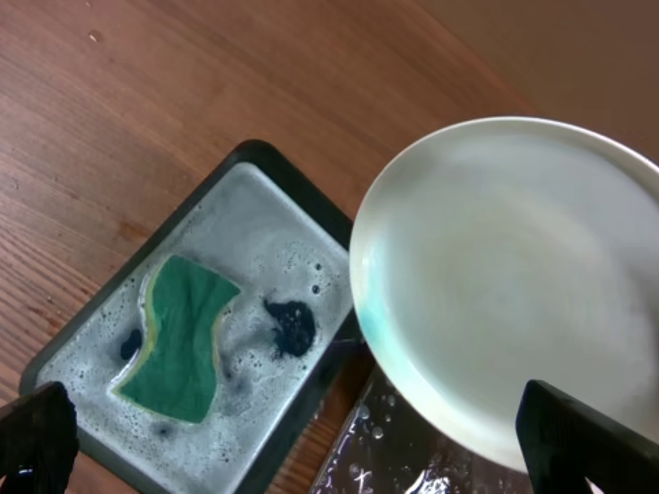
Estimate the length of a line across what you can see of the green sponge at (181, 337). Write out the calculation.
Physical size ~ 11.9 cm
Edges: (158, 413), (204, 266)
Size in the image = sqrt((204 - 158)**2 + (413 - 266)**2) = 154 px
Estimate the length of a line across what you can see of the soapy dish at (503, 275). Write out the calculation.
Physical size ~ 16.3 cm
Edges: (446, 434), (630, 150)
Size in the image = sqrt((630 - 446)**2 + (434 - 150)**2) = 338 px
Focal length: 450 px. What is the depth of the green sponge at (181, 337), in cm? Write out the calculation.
Depth = focal length * physical size / size in the image = 450 * 11.9 / 154 = 34.8 cm
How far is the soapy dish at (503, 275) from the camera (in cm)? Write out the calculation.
Depth = focal length * physical size / size in the image = 450 * 16.3 / 338 = 21.7 cm
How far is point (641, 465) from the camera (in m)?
0.062
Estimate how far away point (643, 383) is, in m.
0.191
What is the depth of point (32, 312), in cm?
32.2
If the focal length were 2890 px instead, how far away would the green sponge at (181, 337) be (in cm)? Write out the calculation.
Depth = focal length * physical size / size in the image = 2890 * 11.9 / 154 = 223.3 cm
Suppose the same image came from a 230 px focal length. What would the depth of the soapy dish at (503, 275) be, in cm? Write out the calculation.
Depth = focal length * physical size / size in the image = 230 * 16.3 / 338 = 11.1 cm
